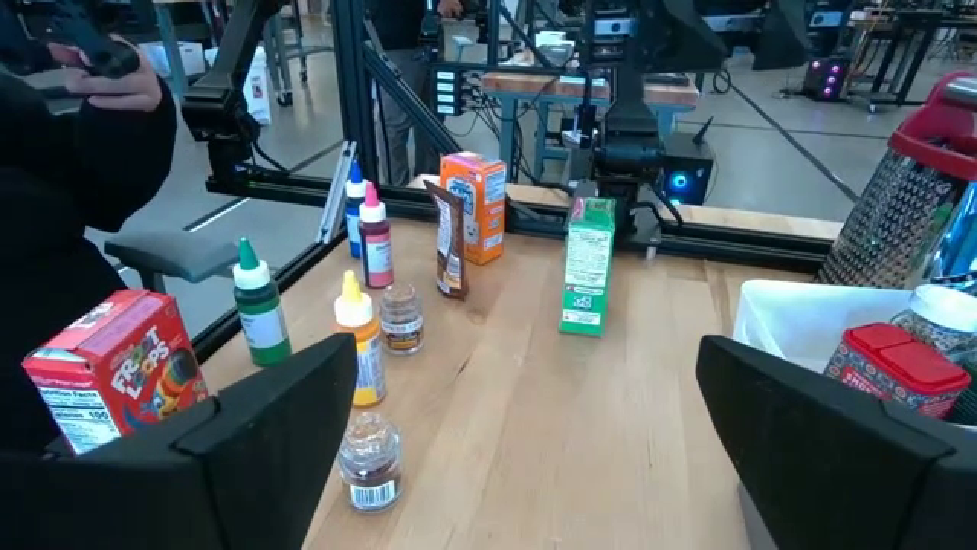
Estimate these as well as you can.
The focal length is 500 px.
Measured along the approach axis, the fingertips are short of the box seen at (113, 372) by 14.8 cm.
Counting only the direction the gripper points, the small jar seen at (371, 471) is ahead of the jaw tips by 14.8 cm.
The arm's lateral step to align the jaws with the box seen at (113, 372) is 22.5 cm left.
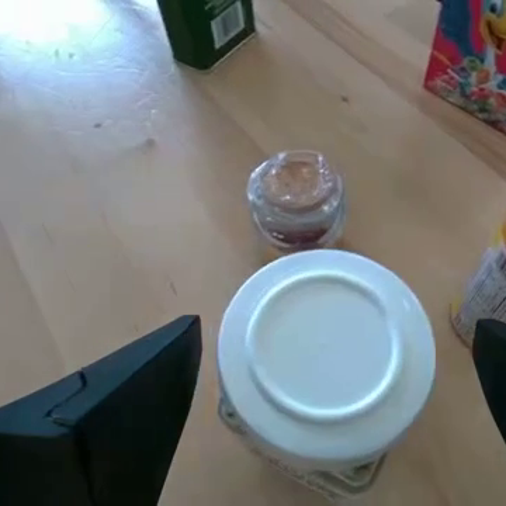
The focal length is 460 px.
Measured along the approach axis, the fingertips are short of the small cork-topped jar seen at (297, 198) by 7.5 cm.
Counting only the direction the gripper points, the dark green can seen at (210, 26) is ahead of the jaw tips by 21.6 cm.
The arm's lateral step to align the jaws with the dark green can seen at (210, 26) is 6.3 cm left.
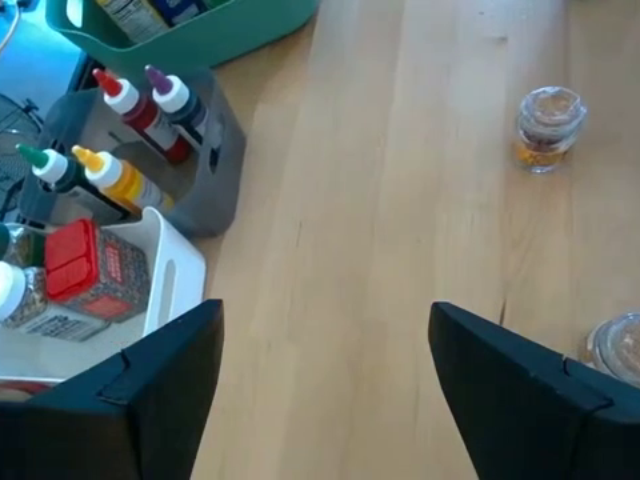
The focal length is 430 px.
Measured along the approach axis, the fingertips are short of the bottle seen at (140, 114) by 31.2 cm.
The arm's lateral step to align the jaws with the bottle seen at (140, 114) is 14.3 cm left.
